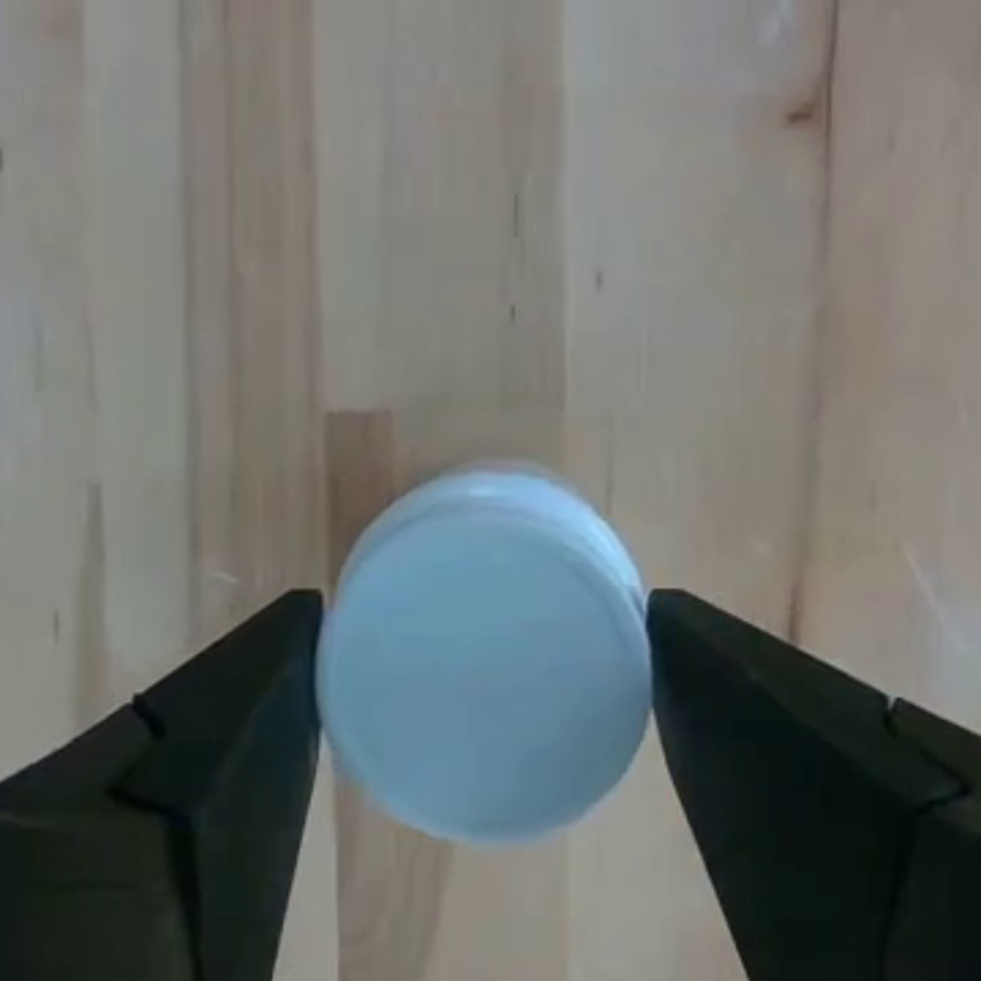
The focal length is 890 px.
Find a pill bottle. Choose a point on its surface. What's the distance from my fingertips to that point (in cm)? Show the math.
Where the fingertips would meet: at (507, 643), depth ≈ 10.9 cm
Pill bottle: at (486, 685), depth ≈ 9.0 cm
Forward = object depth − fingertip depth = 9.0 − 10.9 = -1.9 cm
Right of the fingertips ≈ -0.4 cm
Down from the fingertips ≈ 0.1 cm
Total distance = √(forward² + right² + down²) = √((-1.9)² + (-0.4)² + 0.1²) = 1.9 cm
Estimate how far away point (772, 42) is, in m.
0.148
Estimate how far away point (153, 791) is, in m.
0.060
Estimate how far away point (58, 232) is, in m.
0.165
